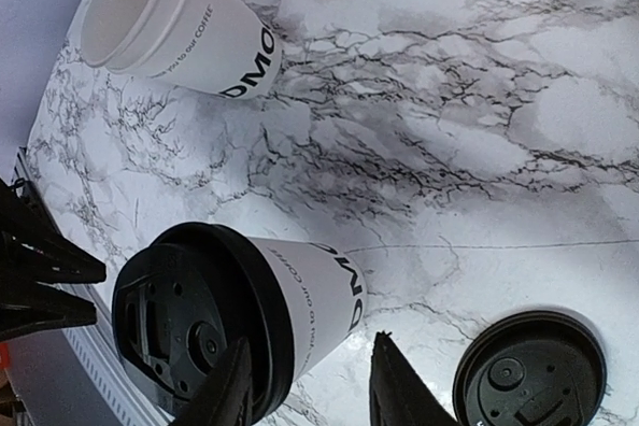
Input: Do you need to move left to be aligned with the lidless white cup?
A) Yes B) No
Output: A
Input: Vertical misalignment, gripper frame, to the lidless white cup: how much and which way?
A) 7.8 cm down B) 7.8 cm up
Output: B
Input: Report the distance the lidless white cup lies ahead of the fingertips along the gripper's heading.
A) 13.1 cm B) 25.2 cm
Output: A
